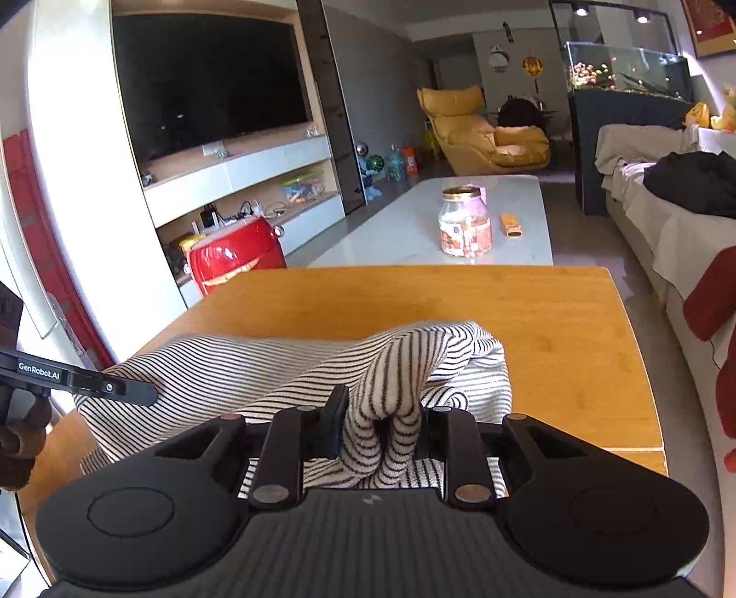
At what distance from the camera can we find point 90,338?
129.4 centimetres

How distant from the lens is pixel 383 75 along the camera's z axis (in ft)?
11.716

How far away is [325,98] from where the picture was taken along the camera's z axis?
254.2 cm

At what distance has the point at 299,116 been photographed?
2.318m

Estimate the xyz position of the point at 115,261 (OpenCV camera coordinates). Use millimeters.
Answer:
(-1211, -243, 1283)

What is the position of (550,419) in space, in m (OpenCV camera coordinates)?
(0.097, 0.058, 0.162)

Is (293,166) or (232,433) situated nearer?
(232,433)

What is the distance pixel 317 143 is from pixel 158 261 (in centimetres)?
170.0

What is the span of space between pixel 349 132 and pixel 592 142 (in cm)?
213.2

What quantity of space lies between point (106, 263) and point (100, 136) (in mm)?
606

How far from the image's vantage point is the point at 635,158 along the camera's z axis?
3.519 ft

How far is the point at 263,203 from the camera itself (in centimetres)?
223.0

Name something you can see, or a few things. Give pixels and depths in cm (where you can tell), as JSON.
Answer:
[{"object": "glass jar", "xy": [463, 221]}, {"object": "pale low table", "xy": [414, 230]}, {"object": "red appliance", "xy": [239, 260], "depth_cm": 79.1}]

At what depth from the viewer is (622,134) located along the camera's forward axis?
1.217m

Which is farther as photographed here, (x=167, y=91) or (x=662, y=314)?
(x=167, y=91)

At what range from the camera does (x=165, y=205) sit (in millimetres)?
1547

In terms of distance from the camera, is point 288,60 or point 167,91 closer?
point 167,91

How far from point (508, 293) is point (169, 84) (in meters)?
2.100
